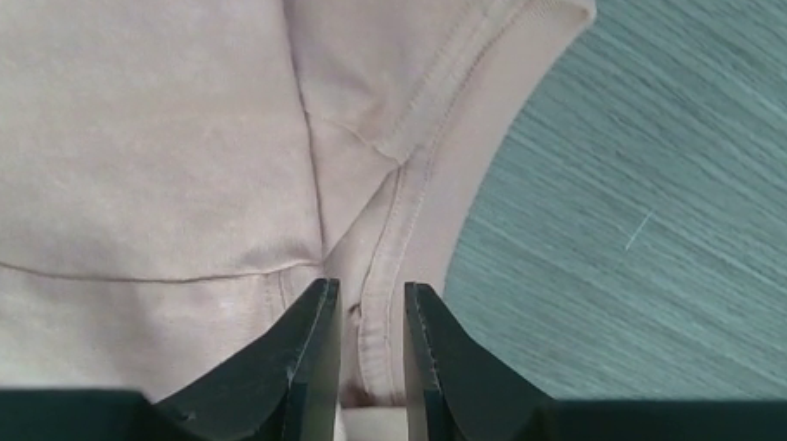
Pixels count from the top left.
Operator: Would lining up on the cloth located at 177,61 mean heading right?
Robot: No.
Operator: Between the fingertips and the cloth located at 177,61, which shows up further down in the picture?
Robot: In the picture, the fingertips appear further down.
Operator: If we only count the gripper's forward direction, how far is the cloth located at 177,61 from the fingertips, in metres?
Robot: Along the tool axis, the cloth located at 177,61 sits beyond the tool tip by 0.070 m.
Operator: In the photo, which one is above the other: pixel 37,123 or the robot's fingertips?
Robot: In the photo, pixel 37,123 is above the robot's fingertips.
